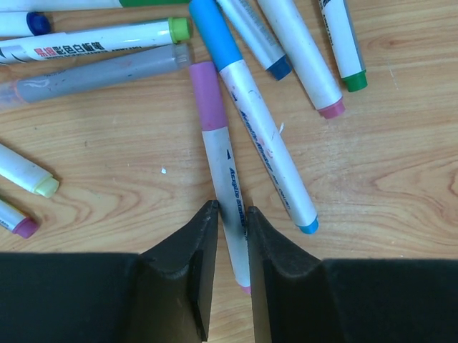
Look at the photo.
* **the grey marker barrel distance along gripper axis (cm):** 3.2
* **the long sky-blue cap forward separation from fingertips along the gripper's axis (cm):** 4.2
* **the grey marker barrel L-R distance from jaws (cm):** left by 6.4
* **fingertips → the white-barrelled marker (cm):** 2.0
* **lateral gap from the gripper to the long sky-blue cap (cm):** left by 0.8
